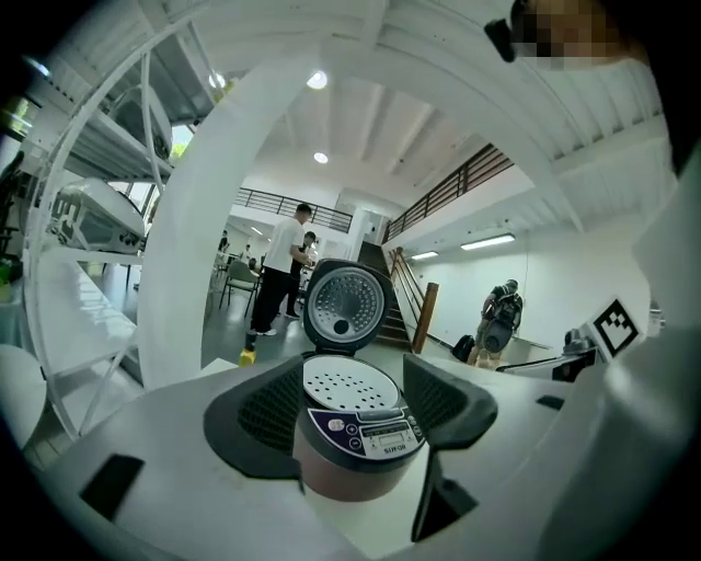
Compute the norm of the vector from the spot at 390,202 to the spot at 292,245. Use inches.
about 215.4 inches
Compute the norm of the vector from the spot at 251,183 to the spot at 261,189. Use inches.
about 19.6 inches
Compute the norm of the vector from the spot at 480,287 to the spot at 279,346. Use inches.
about 146.6 inches
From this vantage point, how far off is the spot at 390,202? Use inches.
about 242.2 inches
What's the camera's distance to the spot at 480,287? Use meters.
about 2.938 meters
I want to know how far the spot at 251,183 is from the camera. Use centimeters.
about 524.7 centimeters
